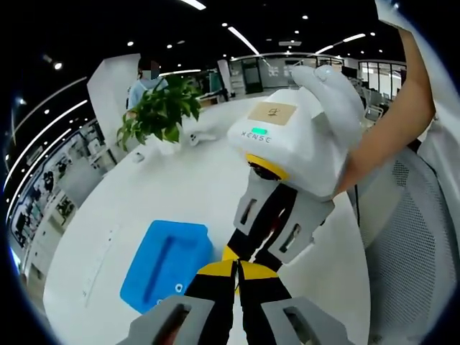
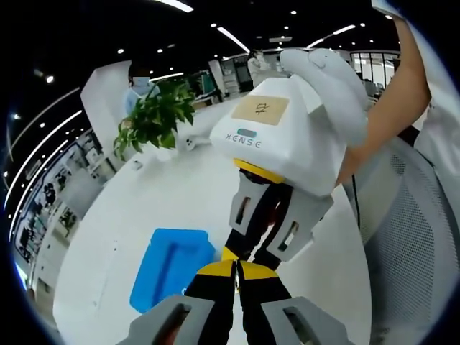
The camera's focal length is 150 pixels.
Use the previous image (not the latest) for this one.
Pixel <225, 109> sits 43.7 in from the camera.
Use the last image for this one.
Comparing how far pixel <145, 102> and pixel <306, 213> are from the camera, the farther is pixel <145, 102>.
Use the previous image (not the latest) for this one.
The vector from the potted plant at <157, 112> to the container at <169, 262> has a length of 17.7 in.
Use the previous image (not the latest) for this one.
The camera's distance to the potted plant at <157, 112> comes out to 16.3 in.
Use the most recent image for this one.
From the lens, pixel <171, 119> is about 19.6 in away.
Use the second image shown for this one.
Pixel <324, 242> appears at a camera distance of 8.5 in.
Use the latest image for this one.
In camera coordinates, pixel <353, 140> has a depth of 2.0 in.
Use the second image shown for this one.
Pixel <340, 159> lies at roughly 2.6 in from the camera.
